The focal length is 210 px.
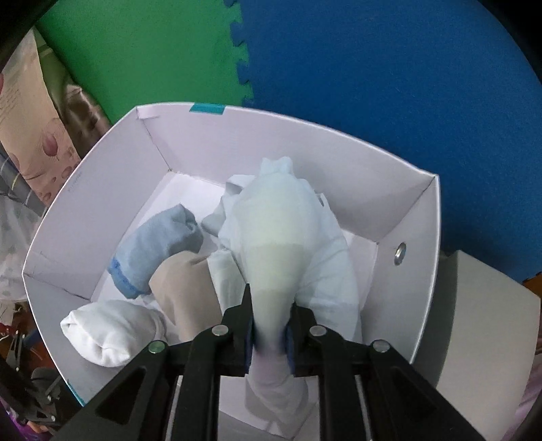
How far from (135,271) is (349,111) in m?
0.339

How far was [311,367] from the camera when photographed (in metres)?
0.063

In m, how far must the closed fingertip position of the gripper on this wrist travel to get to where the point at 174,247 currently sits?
0.092

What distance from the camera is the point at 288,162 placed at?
14.7 cm

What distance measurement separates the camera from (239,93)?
30.4 centimetres

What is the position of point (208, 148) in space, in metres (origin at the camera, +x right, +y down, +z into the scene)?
(-0.058, -0.085, 0.188)

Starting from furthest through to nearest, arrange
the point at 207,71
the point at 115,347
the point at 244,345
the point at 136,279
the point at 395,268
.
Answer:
the point at 207,71 → the point at 136,279 → the point at 395,268 → the point at 115,347 → the point at 244,345

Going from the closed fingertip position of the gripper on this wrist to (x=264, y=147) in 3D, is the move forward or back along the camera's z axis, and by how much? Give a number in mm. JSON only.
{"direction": "forward", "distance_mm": 27}

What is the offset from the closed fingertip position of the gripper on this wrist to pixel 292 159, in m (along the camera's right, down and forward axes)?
(0.019, -0.095, 0.025)

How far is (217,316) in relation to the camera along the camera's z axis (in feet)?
0.416

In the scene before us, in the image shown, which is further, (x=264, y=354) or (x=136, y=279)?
(x=136, y=279)

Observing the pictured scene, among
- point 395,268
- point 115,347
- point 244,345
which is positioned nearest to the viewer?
point 244,345

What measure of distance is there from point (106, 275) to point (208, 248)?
0.498 feet

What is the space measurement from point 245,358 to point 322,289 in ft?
0.164

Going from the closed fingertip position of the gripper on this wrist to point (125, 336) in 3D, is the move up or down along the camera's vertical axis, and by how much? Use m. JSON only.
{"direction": "down", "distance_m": 0.032}

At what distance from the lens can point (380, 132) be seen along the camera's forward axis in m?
0.260

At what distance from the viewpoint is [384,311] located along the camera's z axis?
11.8cm

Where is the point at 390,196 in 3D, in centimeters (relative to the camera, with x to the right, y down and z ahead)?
(9.2, -2.8, 13.4)

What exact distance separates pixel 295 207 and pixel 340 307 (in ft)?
0.183

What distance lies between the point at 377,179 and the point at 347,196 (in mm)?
34

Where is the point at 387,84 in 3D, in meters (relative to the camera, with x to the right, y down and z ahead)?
(0.158, -0.196, 0.186)

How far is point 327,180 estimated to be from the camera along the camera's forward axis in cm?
15.6

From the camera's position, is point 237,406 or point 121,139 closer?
point 237,406

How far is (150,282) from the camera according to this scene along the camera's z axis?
0.471 feet

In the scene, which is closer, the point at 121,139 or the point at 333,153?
the point at 333,153

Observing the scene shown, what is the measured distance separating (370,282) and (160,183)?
0.931 ft

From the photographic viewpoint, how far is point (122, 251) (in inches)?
6.24
